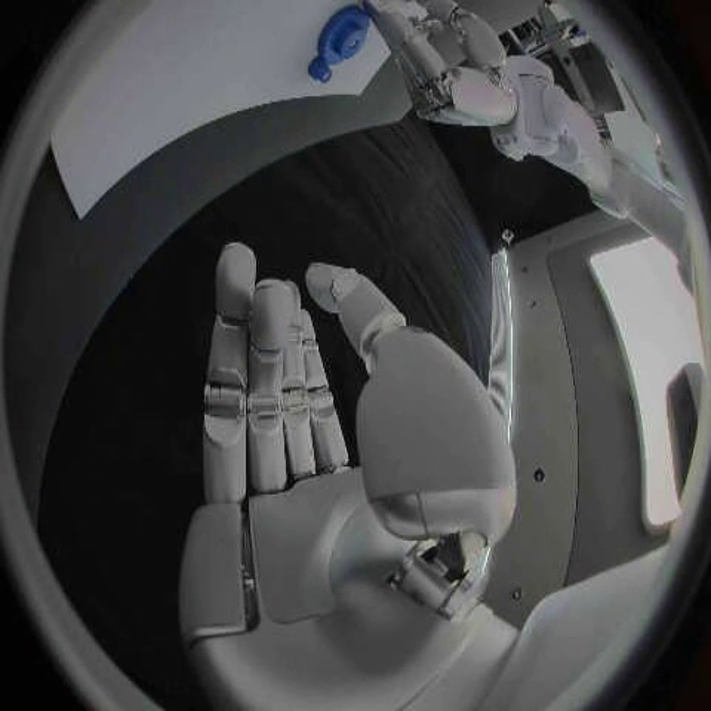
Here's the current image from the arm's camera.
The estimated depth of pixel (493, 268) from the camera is 2.488 metres.
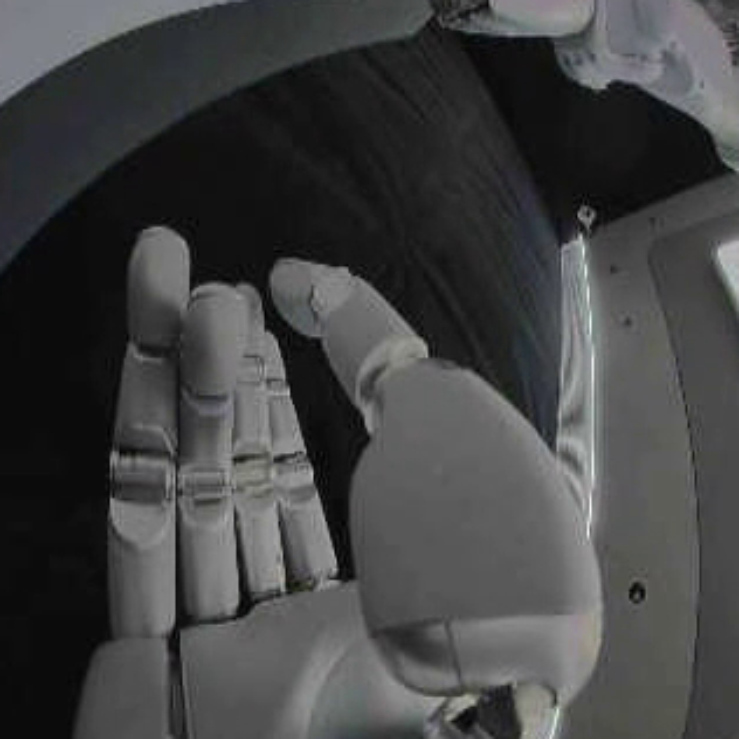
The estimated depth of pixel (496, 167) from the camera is 1.907 metres.
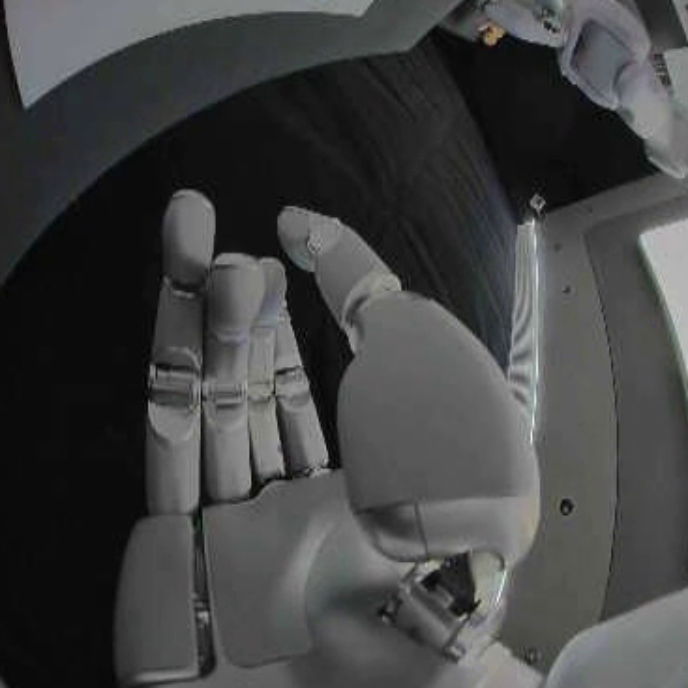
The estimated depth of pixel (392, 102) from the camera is 1.120 metres.
